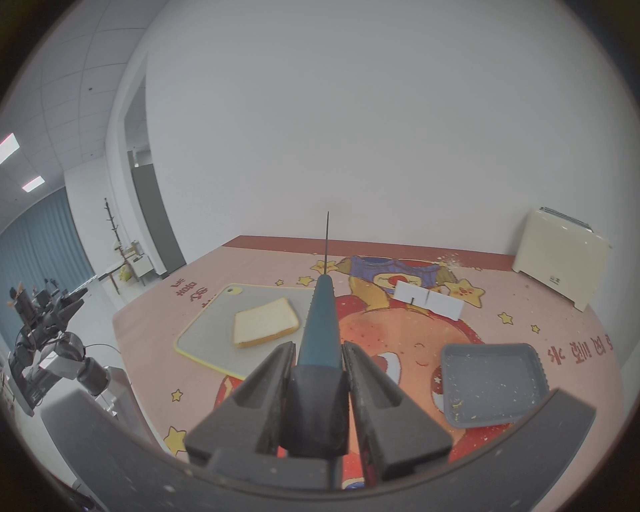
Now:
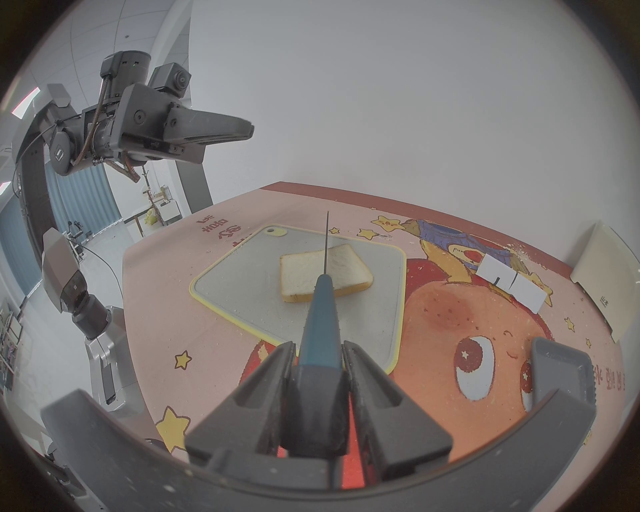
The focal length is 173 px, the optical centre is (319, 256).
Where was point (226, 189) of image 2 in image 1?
[194, 245]
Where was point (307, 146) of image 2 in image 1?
[257, 203]
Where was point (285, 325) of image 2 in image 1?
[241, 363]
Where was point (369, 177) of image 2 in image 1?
[311, 224]
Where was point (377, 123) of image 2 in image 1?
[308, 178]
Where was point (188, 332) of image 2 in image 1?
[177, 377]
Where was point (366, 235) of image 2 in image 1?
[304, 282]
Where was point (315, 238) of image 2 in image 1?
[263, 292]
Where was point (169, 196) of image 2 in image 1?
[141, 251]
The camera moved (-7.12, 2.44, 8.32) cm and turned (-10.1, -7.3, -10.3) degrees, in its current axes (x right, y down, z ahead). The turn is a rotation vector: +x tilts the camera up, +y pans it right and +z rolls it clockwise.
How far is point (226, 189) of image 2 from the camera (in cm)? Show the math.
Match in image 1: (194, 245)
Lens distortion: too large to triangulate
Depth by eye ≈ 97.0 cm
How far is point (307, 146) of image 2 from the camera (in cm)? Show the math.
Match in image 1: (257, 203)
Lens distortion: too large to triangulate
Depth by eye ≈ 51.9 cm
